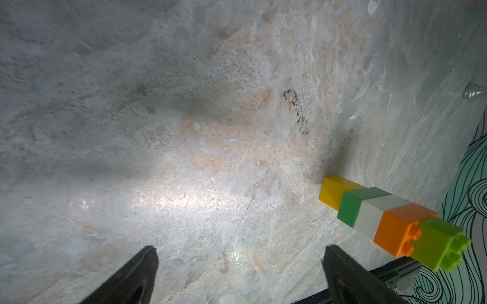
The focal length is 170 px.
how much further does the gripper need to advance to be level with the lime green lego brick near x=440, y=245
3.0 cm in the pointing direction.

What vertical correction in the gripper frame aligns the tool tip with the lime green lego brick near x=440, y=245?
The gripper should go 3.5 cm down.

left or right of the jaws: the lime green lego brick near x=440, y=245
Right, I think.

